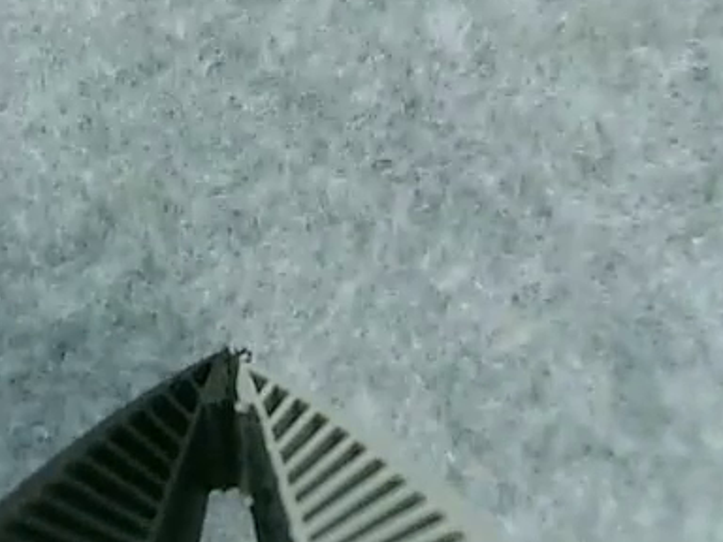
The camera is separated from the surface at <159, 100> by 5.6 inches.
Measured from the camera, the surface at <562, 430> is 5.5 inches away.
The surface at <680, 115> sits 5.7 inches from the camera.
